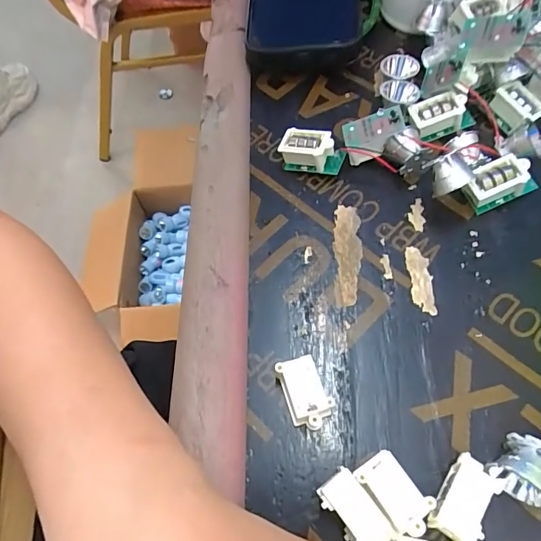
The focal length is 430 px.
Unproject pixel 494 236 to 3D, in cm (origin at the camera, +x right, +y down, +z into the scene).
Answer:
(11.5, -1.8, 22.0)

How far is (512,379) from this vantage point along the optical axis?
0.186 metres

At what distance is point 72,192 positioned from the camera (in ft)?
4.371

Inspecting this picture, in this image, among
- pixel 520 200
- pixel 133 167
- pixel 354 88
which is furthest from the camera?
pixel 133 167

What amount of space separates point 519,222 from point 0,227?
0.293m

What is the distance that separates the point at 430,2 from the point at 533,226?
150 millimetres

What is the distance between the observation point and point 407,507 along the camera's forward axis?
6.14 inches

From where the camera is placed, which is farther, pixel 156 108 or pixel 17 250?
pixel 156 108

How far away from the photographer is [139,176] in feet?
4.106

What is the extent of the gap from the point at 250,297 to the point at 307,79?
157mm

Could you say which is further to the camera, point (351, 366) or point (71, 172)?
point (71, 172)

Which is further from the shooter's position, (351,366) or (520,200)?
(520,200)

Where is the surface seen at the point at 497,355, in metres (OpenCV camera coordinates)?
(0.102, 0.038, 0.192)

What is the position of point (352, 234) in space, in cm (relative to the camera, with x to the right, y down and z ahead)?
(4.4, -1.9, 22.8)

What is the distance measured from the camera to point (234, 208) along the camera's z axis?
0.233 metres

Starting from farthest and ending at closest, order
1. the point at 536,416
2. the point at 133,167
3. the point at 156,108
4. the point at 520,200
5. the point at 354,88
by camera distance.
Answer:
the point at 156,108 → the point at 133,167 → the point at 354,88 → the point at 520,200 → the point at 536,416

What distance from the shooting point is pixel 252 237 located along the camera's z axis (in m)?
0.231

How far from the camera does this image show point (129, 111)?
148.2cm

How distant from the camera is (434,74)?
9.97 inches

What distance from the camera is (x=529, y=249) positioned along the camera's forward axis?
215mm

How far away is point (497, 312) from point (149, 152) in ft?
3.805

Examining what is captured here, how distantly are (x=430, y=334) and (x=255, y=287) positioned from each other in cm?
8.7

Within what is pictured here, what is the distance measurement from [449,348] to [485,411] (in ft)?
0.097
